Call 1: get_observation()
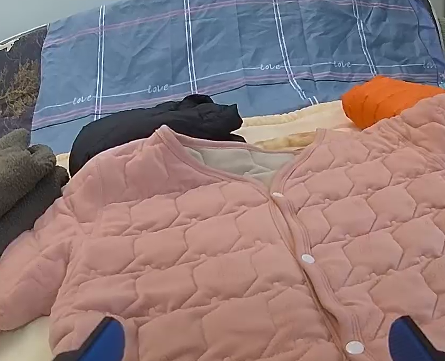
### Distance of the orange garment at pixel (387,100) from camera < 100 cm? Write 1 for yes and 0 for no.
1

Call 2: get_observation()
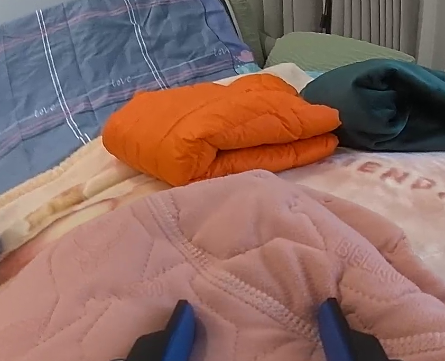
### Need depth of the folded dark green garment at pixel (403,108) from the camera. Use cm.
38.3 cm.

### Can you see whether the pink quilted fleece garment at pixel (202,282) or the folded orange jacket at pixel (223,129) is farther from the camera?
The folded orange jacket.

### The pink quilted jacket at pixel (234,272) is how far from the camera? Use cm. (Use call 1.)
26.1 cm.

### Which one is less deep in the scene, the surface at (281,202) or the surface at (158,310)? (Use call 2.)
The surface at (158,310).

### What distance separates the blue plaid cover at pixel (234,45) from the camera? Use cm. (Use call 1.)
102.1 cm.

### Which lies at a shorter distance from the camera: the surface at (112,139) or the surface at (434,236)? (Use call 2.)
The surface at (434,236).

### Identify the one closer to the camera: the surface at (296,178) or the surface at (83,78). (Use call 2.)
The surface at (296,178).

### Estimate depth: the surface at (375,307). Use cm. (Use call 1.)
21.5 cm.

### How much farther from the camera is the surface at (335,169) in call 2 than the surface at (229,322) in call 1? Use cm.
14.3 cm.

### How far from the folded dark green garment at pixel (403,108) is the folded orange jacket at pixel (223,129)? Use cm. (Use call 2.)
24.9 cm.

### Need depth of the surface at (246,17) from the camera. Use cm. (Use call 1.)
102.6 cm.

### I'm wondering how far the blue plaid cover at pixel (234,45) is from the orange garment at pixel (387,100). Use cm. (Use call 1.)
65.1 cm.

